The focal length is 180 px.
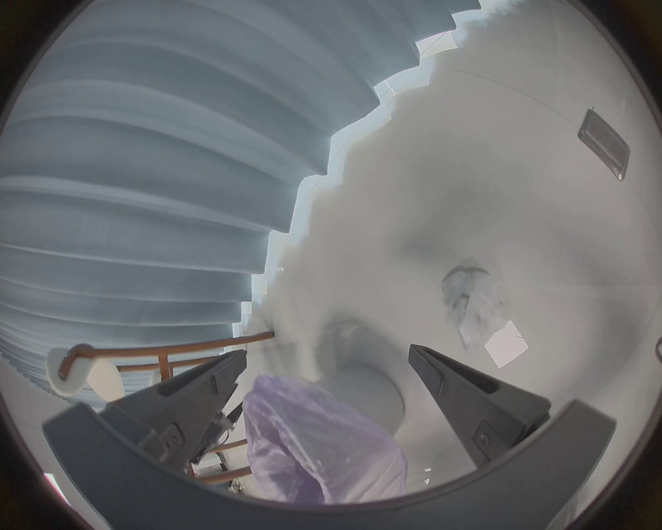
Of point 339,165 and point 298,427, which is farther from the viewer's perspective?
point 339,165

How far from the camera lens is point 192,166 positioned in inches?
12.62

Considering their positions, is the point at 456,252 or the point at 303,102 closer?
the point at 456,252

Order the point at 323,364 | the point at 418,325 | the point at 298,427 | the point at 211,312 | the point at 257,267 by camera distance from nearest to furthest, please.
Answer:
the point at 298,427, the point at 418,325, the point at 323,364, the point at 257,267, the point at 211,312

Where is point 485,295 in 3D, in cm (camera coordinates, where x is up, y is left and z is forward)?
(-4.5, -23.4, 21.5)

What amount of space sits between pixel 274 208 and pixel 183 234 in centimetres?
28.5

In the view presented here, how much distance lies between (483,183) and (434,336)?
11.08 inches

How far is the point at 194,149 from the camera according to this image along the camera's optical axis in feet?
1.024

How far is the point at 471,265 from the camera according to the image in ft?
0.804

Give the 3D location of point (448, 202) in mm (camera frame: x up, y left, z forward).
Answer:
(114, -213, 276)

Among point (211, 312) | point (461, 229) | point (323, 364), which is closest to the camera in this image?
point (461, 229)

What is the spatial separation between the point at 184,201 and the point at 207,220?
16.8cm

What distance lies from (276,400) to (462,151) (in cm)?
50.1

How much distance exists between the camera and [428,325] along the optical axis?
0.937 feet

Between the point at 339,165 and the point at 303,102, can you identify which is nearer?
the point at 303,102

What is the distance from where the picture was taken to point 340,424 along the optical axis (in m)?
0.160

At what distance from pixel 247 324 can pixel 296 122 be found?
84.9 centimetres

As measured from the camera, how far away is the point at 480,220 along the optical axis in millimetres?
236

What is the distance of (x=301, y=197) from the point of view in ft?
1.889

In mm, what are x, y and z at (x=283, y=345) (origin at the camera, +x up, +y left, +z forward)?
(-278, 163, 586)

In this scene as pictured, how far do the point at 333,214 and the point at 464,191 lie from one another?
316mm

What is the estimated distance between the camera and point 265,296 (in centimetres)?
69.7

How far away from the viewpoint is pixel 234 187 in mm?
407
